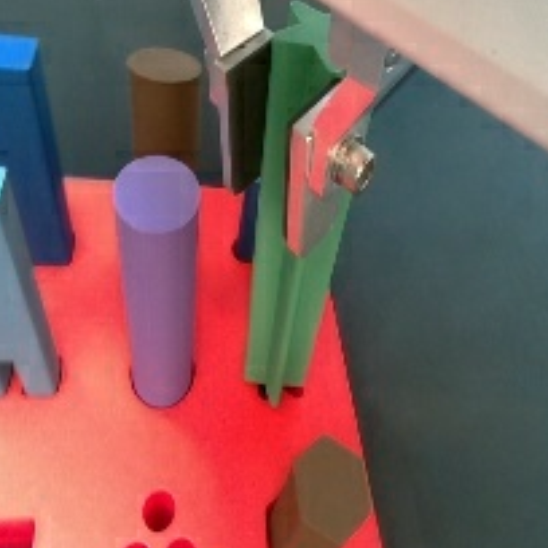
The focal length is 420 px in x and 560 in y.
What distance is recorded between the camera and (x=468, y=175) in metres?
0.29

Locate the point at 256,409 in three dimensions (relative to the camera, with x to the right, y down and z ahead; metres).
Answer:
(-0.010, 0.056, 0.231)

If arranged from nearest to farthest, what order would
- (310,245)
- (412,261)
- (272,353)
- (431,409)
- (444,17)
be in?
(444,17) < (310,245) < (272,353) < (431,409) < (412,261)

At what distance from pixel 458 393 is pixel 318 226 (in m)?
0.14

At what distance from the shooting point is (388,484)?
0.817ft

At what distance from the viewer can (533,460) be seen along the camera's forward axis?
20.8 centimetres

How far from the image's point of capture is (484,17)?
6.1 centimetres

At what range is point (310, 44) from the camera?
13.8 cm

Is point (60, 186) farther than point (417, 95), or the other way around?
point (417, 95)

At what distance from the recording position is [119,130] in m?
0.35

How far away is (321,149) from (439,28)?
59 millimetres

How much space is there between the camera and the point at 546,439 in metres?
0.21

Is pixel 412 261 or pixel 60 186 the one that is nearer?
pixel 60 186

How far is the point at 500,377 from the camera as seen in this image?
0.760 feet

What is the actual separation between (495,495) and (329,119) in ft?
0.59

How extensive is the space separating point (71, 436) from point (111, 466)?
2.4 centimetres

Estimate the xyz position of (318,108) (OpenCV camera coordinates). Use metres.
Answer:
(0.013, -0.036, 0.123)

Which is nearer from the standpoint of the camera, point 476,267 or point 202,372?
point 202,372

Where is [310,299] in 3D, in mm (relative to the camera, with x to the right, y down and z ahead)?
(17, 9, 201)

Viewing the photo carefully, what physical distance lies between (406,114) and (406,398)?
0.18m

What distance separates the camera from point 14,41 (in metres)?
0.19

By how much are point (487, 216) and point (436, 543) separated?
0.15 m

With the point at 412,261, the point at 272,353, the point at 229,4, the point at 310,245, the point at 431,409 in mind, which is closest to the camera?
the point at 229,4
